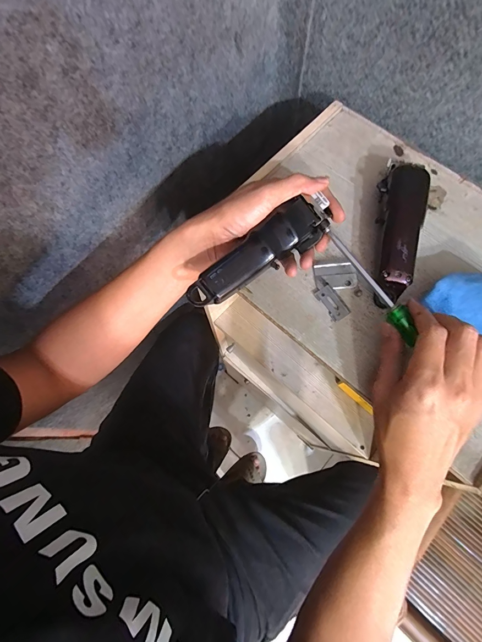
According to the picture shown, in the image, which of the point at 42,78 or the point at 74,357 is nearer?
the point at 42,78

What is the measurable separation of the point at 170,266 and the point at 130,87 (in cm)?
20.3

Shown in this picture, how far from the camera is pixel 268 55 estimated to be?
0.504m

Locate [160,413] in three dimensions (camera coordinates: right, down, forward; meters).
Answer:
(-0.151, 0.174, 0.617)

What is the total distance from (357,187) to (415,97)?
0.447ft

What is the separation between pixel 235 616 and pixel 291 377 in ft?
1.207

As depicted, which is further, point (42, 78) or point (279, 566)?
point (279, 566)

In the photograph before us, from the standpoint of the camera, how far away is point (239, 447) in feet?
3.756

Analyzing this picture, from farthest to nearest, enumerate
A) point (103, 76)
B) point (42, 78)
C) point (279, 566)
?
point (279, 566) → point (103, 76) → point (42, 78)

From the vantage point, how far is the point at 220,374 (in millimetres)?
1222

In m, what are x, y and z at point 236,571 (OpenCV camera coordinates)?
(-0.007, 0.383, 0.501)

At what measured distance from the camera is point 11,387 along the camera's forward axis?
0.329 meters

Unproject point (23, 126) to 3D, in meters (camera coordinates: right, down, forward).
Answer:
(-0.202, -0.182, 0.306)

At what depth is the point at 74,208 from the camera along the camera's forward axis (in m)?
0.409

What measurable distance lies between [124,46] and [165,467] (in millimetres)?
546

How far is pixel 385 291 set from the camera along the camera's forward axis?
364 mm

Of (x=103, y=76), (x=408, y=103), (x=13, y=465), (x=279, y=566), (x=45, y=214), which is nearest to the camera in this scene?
(x=13, y=465)

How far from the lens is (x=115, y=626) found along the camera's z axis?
0.671 ft

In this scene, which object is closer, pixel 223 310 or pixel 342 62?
pixel 342 62

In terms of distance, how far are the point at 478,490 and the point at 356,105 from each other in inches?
19.86

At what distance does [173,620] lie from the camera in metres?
0.248

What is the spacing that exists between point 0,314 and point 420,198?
0.525 meters

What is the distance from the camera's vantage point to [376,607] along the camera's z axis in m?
0.297
